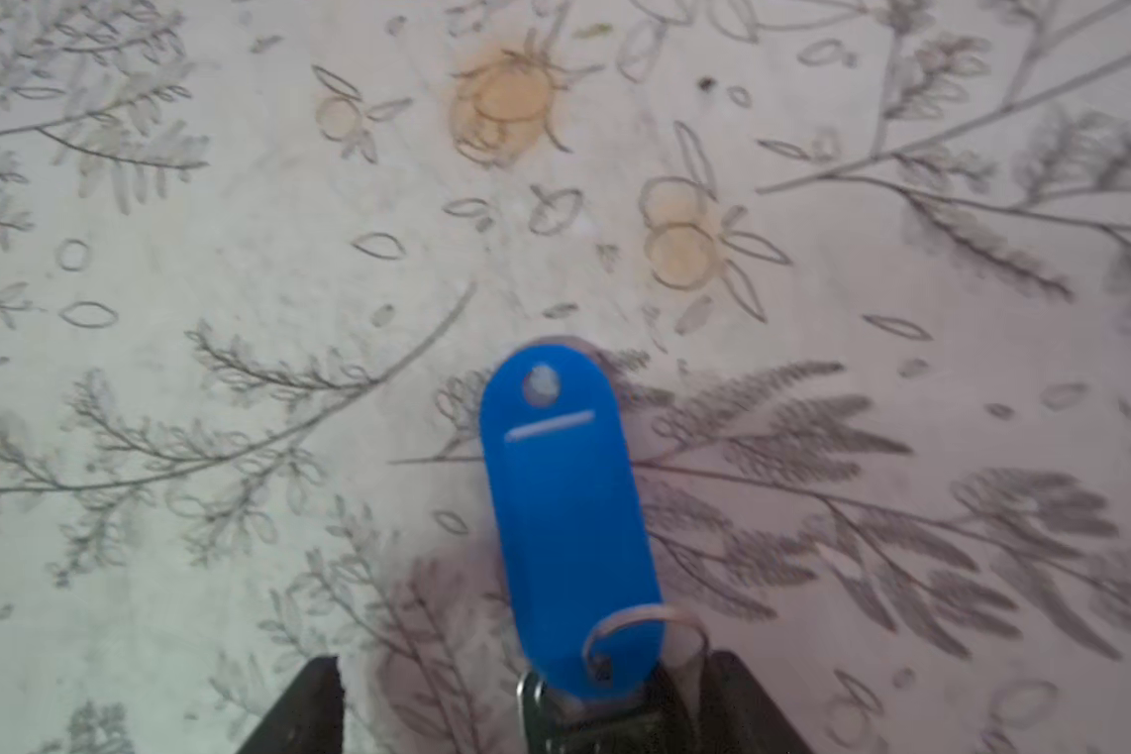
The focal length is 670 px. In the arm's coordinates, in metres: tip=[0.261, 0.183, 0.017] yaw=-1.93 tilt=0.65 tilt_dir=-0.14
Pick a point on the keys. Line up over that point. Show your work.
Keys: pixel (599, 751)
Where the gripper would land: (521, 677)
Gap right in the image: about 0.012 m
Gap up in the image: about -0.008 m
Image right, in the arm's axes = (cos(yaw), sin(yaw)) = (cos(-1.93), sin(-1.93)) = (-0.352, -0.936)
Image up, in the arm's axes = (-sin(yaw), cos(yaw)) = (0.936, -0.352)
Move = gap right * image right + gap up * image up = 0.012 * (-0.352, -0.936) + (-0.008) * (0.936, -0.352) = (-0.012, -0.008) m
Goal = tip + move = (0.261, 0.183) + (-0.012, -0.008) = (0.249, 0.175) m
Length of the move = sqrt((-0.012)^2 + (-0.008)^2) = 0.014 m
Lined up to begin with (within 0.02 m)? 0.014 < 0.02, so yes
